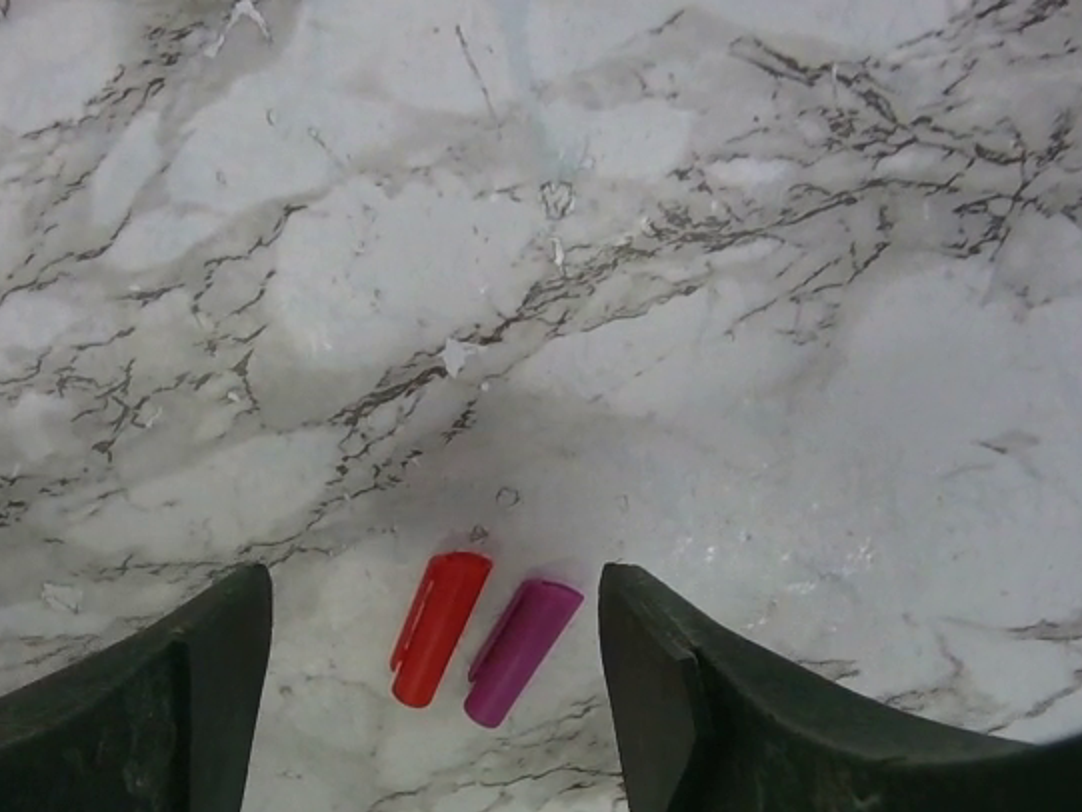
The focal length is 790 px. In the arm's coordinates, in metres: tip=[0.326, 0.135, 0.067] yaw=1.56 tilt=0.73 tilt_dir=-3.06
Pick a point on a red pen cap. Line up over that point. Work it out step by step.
Red pen cap: at (453, 585)
Going straight down, the gripper lands at: (457, 525)
Offset right in the image: about -0.001 m
Offset up in the image: about -0.013 m
Image right, in the arm's axes = (cos(yaw), sin(yaw)) = (cos(1.56), sin(1.56)) = (0.011, 1.000)
Image up, in the arm's axes = (-sin(yaw), cos(yaw)) = (-1.000, 0.011)
Move = offset right * image right + offset up * image up = -0.001 * (0.011, 1.000) + (-0.013) * (-1.000, 0.011) = (0.013, -0.001) m
New position = tip + move = (0.326, 0.135) + (0.013, -0.001) = (0.339, 0.134) m
Length of the move = sqrt(0.013^2 + (-0.001)^2) = 0.013 m
Lined up to begin with (within 0.02 m)? 0.013 < 0.02, so yes
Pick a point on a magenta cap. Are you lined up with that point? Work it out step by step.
Magenta cap: at (541, 609)
Going straight down, the gripper lands at: (457, 525)
Offset right in the image: about 0.021 m
Offset up in the image: about -0.020 m
Image right, in the arm's axes = (cos(yaw), sin(yaw)) = (cos(1.56), sin(1.56)) = (0.011, 1.000)
Image up, in the arm's axes = (-sin(yaw), cos(yaw)) = (-1.000, 0.011)
Move = offset right * image right + offset up * image up = 0.021 * (0.011, 1.000) + (-0.020) * (-1.000, 0.011) = (0.020, 0.021) m
New position = tip + move = (0.326, 0.135) + (0.020, 0.021) = (0.346, 0.156) m
Length of the move = sqrt(0.020^2 + 0.021^2) = 0.029 m
Lined up (within 0.02 m)? 0.029 >= 0.02, so no
